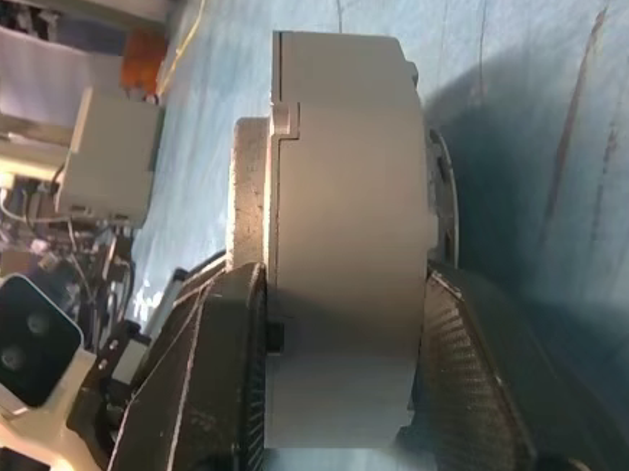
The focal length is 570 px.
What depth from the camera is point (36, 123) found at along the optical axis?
2.864ft

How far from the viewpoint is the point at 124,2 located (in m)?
0.929

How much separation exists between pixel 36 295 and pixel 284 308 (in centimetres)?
16.3

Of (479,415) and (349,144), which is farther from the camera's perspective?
(349,144)

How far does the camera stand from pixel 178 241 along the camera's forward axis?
1.826 ft

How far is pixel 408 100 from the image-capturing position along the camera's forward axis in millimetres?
101

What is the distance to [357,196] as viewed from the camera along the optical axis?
91 millimetres

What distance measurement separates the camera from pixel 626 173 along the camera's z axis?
0.096m

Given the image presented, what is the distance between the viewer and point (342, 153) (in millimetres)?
93

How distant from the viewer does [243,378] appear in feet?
0.222

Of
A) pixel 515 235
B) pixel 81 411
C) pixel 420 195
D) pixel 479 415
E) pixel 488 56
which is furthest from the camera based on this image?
pixel 81 411

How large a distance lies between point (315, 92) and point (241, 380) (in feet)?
0.179

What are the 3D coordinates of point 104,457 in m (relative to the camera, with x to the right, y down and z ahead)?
(-0.077, 0.082, 0.205)

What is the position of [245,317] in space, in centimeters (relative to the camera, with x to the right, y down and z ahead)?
(-0.9, 1.1, 7.5)

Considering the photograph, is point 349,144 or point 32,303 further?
point 32,303

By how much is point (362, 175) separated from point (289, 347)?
0.099 feet

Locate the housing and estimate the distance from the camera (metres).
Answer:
[346, 232], 0.090 metres

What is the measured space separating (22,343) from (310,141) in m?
0.161
